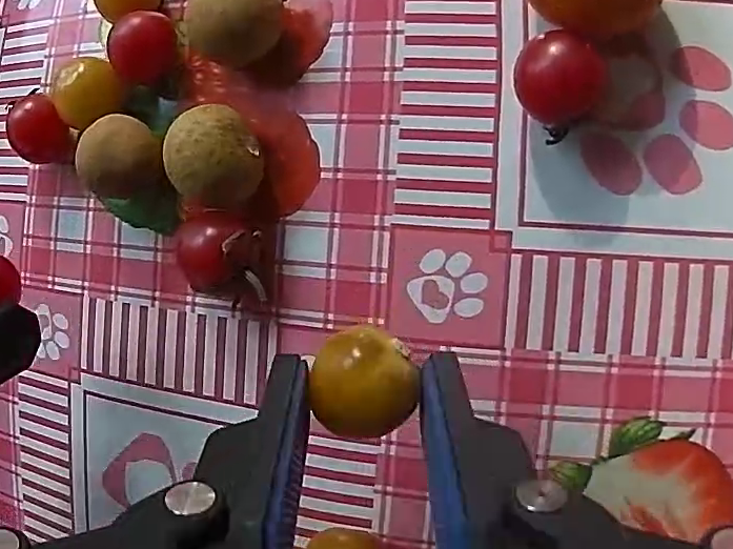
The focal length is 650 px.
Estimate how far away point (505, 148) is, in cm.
15.5
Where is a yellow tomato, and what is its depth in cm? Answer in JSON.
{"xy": [364, 382], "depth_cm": 10.9}
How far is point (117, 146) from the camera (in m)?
0.164
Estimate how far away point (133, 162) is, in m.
0.165
